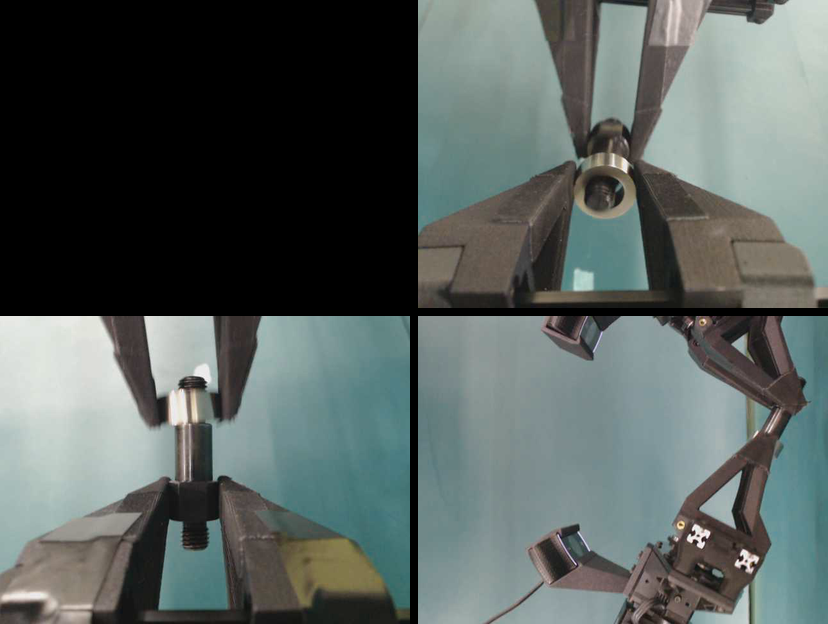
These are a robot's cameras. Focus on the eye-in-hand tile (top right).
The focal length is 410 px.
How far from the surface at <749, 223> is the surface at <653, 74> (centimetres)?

Somewhere around 6.6 centimetres.

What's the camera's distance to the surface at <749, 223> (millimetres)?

The camera is 79 millimetres from the surface at <749, 223>.

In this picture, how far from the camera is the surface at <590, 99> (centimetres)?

The depth is 13.6 centimetres.

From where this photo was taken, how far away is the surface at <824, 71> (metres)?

I'd say 0.302 metres.

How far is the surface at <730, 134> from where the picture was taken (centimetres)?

Approximately 26.0 centimetres.

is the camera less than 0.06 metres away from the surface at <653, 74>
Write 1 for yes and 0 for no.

0

